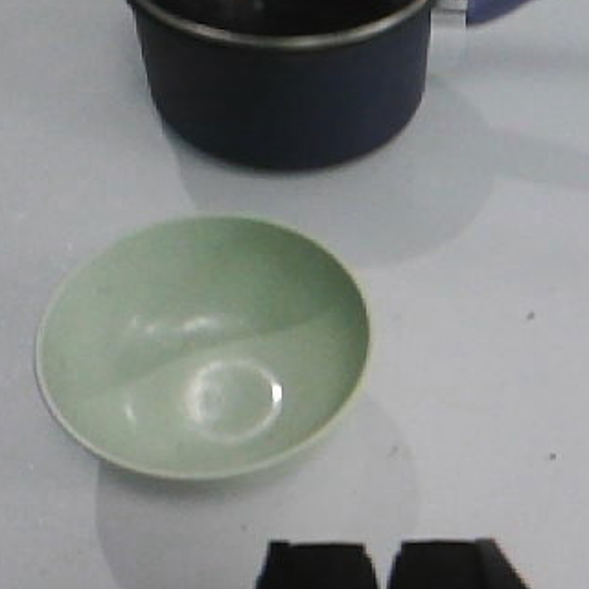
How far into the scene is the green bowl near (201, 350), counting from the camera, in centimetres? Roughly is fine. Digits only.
44
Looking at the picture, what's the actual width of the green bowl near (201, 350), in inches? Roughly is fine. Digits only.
5
